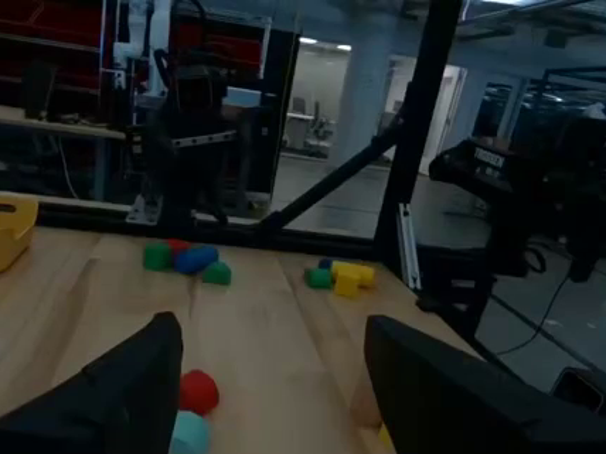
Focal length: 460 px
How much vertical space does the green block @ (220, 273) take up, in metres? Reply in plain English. As it sits, the green block @ (220, 273) is 0.021 m tall.
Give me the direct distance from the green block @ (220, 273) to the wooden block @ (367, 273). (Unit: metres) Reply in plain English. Straight-line distance, the green block @ (220, 273) to the wooden block @ (367, 273): 0.224 m.
